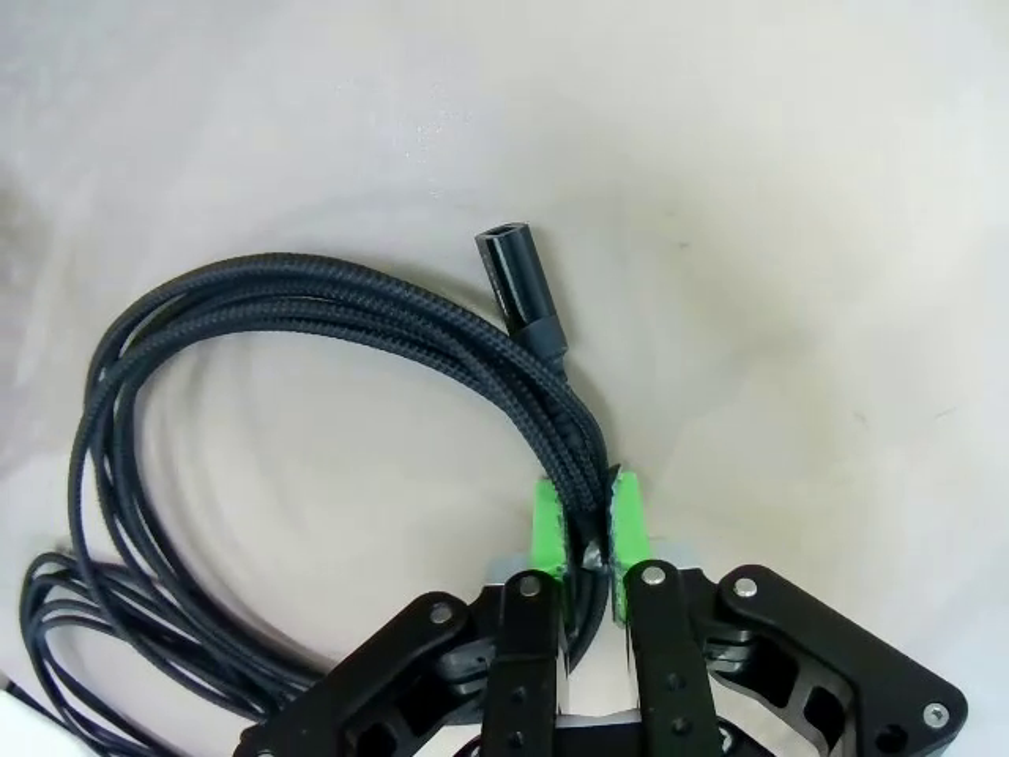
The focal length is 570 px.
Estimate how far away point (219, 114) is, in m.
0.12
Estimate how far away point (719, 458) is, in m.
0.15
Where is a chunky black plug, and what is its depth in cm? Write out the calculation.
Location: (517, 279)
Edge pixels: (500, 225), (544, 364)
Size in pixels = √((544 − 500)² + (364 − 225)²) = 146 px
Physical size ≈ 3.4 cm
Distance = focal length × physical size ÷ size in pixels = 570 × 3.4 ÷ 146 = 13.3 cm
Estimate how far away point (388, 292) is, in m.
0.13
